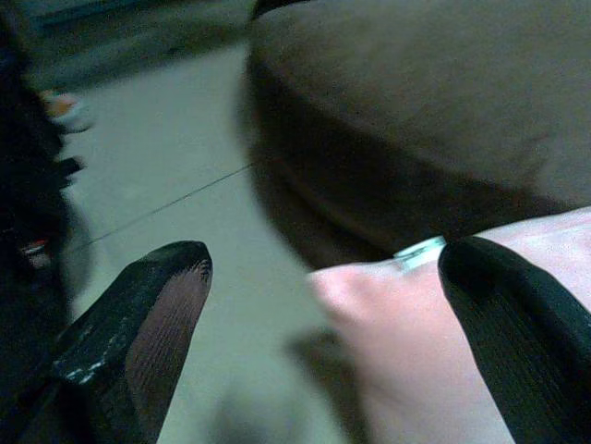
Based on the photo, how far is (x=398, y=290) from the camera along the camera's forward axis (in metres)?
0.273

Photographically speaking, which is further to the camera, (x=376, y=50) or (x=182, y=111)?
(x=182, y=111)

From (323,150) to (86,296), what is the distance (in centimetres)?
47.9

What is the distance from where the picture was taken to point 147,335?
65mm

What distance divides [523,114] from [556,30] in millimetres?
105

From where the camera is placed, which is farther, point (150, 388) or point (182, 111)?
point (182, 111)

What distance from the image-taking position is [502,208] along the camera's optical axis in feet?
1.036

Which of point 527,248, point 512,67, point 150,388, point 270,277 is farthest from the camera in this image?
point 270,277

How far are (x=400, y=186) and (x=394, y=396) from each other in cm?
18.4

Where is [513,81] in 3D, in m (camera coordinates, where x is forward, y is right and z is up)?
(0.305, 0.177, 0.116)

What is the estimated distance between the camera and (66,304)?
0.575m

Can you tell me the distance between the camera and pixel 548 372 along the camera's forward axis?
63 mm

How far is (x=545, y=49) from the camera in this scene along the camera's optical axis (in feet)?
1.039

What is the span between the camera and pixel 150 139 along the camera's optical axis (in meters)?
0.853

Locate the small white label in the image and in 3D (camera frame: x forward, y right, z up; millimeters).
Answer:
(419, 249), at (271, 87, -20)

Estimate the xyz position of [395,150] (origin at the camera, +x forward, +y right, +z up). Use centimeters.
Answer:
(33.2, 8.6, 6.4)

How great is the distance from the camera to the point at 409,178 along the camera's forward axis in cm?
34.1

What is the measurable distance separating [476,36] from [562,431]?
14.30 inches
